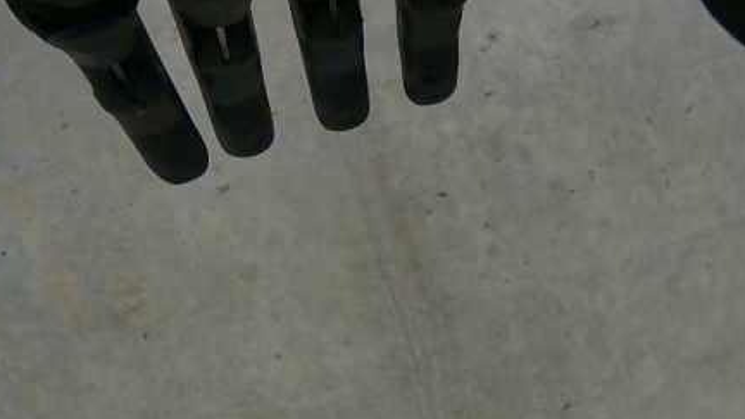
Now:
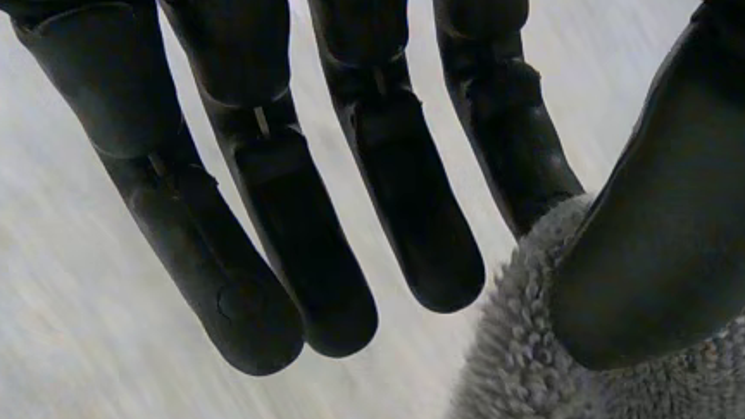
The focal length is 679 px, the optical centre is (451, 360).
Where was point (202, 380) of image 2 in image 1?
out of view
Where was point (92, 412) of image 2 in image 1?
out of view
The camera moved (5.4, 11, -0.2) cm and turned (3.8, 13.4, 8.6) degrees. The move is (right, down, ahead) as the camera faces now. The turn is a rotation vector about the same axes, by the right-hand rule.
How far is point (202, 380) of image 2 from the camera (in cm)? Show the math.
In image 1: out of view, so can't triangulate
Estimated depth ≈ 66.6 cm
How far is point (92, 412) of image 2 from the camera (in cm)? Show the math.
In image 1: out of view, so can't triangulate
Estimated depth ≈ 61.8 cm
